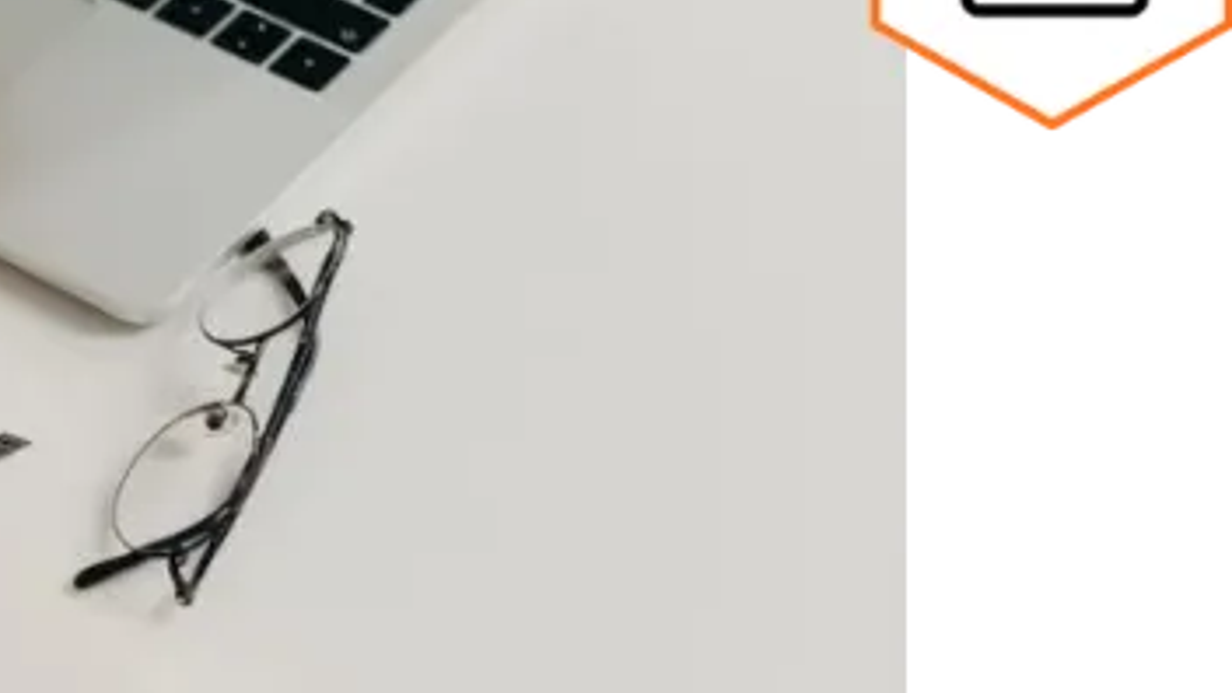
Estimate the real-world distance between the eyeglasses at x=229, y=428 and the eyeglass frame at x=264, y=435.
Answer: 1.2 cm
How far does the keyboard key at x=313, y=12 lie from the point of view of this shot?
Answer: 127.0 cm
